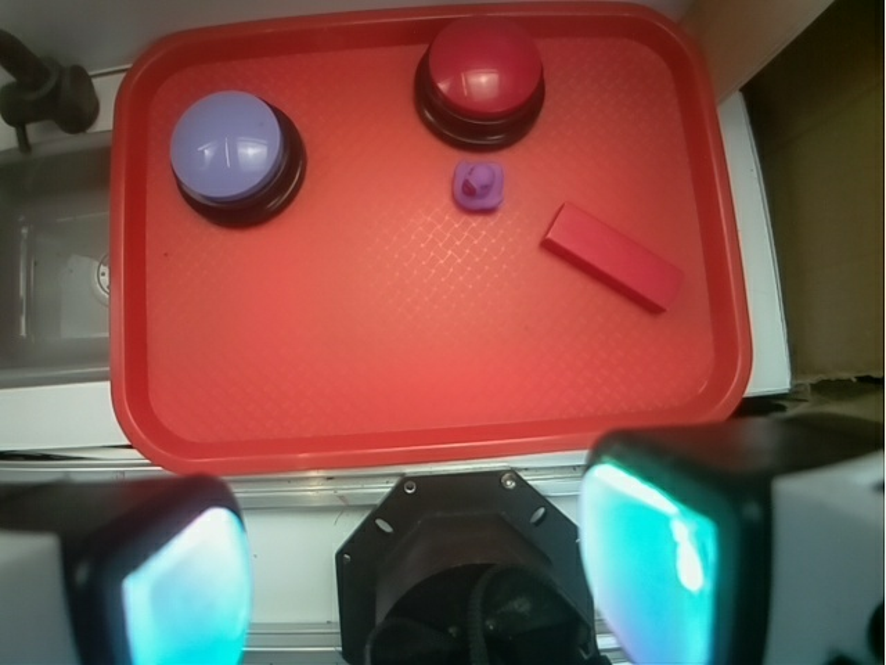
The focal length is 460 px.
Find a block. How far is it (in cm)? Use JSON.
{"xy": [612, 255], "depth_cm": 29.3}
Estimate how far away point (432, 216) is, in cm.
30.6
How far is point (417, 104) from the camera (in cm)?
29.9
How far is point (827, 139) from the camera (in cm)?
26.7
